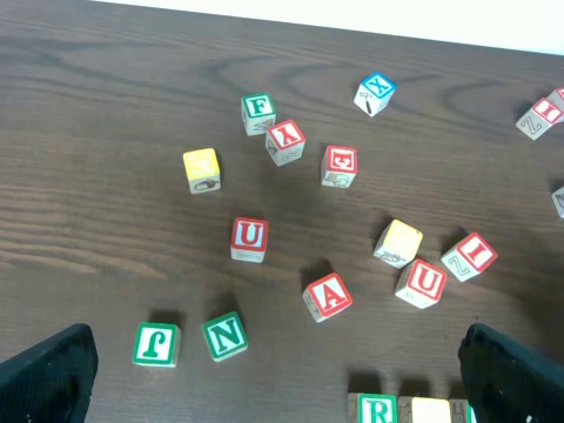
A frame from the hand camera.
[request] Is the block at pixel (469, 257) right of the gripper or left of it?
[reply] Right
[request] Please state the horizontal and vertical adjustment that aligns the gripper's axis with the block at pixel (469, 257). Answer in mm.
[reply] Right: 177 mm, then down: 118 mm
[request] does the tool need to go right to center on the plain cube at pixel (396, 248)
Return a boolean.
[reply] True
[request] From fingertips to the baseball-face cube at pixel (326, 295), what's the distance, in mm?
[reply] 231 mm
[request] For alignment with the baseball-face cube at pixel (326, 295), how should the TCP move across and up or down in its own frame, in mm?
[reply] Right: 42 mm, then down: 131 mm
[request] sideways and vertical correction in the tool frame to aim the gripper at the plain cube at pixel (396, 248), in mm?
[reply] Right: 109 mm, then down: 109 mm
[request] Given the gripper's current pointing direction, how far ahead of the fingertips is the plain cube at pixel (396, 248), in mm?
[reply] 225 mm
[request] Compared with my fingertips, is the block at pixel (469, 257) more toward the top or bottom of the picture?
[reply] Top
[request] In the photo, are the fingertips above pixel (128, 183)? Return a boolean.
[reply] False
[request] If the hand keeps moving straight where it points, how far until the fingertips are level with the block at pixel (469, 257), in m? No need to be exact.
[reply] 0.22 m
